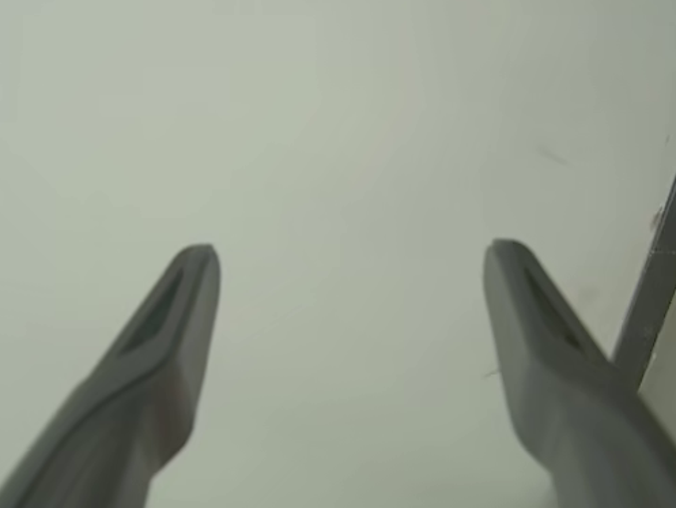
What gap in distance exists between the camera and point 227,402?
2.337 ft

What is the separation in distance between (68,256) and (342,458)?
390 millimetres

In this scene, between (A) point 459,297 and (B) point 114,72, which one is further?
(A) point 459,297

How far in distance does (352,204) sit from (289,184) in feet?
0.204

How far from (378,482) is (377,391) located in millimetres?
148

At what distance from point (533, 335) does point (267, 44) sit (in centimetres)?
47.0

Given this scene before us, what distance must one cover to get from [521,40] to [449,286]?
0.246 meters

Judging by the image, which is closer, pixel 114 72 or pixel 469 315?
pixel 114 72

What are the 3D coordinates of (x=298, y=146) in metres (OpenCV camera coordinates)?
(-0.032, -0.092, 0.568)

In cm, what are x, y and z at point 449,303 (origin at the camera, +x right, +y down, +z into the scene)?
(11.4, 4.8, 68.7)

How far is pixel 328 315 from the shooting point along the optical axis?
2.206 feet

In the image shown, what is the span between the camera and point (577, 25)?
550mm

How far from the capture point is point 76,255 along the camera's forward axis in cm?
59.3

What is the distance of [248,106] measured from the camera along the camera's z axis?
0.542 metres

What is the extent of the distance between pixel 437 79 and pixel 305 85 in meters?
0.110

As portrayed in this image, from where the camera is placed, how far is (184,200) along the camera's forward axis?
0.580m

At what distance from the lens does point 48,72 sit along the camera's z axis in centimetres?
50.2

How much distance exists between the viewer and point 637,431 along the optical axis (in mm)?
72

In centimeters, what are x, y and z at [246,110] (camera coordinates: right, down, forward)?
(-7.3, -11.7, 54.3)

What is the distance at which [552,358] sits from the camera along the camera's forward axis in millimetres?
82

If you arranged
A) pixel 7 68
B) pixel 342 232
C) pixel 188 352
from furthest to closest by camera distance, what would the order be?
pixel 342 232 → pixel 7 68 → pixel 188 352

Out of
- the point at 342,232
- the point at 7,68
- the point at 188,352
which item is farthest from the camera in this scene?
the point at 342,232
